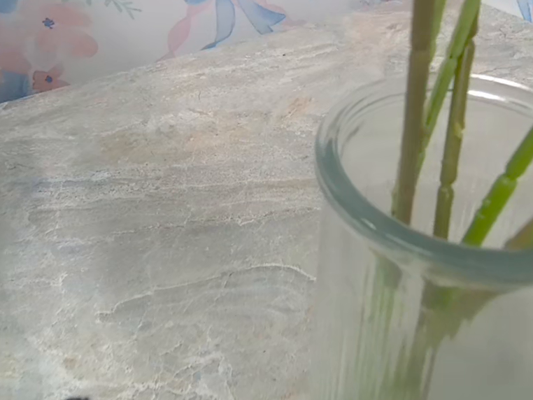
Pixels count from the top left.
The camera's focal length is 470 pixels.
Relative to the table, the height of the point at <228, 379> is 0.0 centimetres.
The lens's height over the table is 25.9 centimetres.
